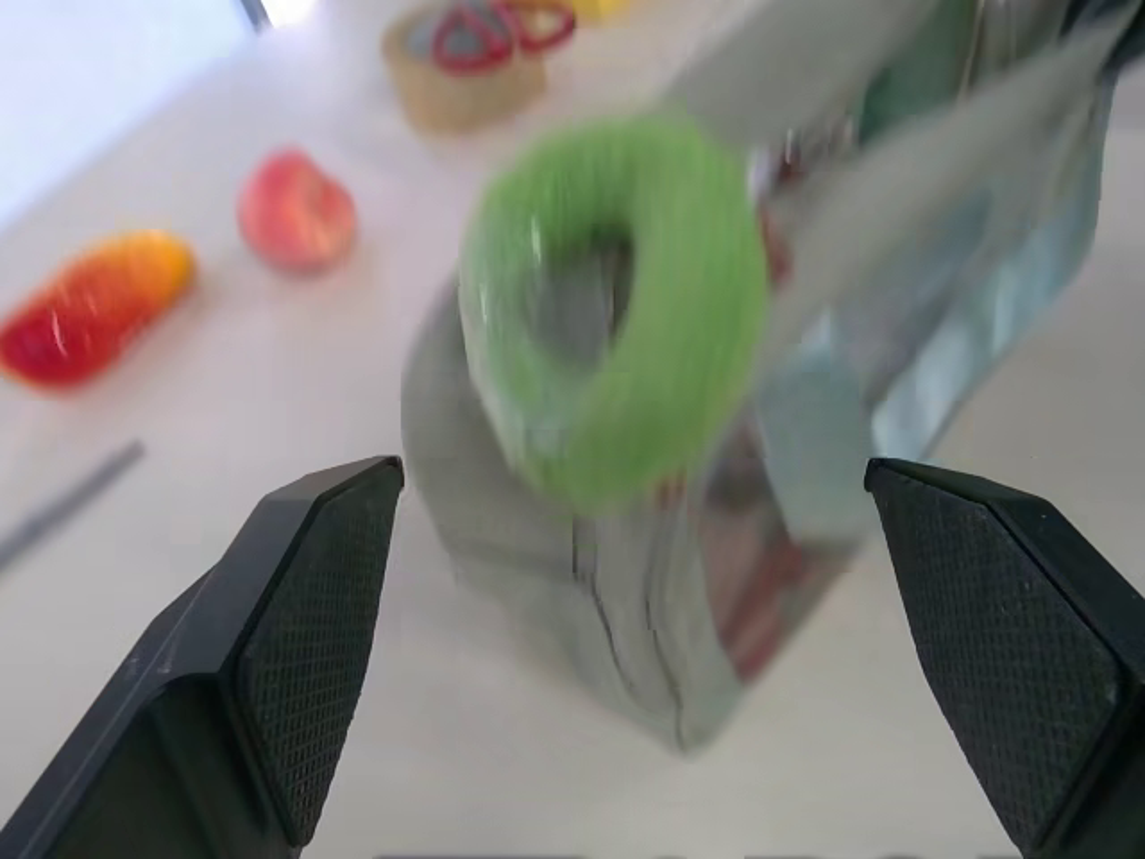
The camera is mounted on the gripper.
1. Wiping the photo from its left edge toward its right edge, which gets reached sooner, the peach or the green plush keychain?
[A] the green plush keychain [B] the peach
B
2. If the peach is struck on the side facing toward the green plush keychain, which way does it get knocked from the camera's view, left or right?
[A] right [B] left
B
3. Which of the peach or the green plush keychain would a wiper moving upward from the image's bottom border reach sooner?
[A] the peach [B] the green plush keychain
B
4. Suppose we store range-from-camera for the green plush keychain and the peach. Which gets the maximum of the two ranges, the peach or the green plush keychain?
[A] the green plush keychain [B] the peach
B
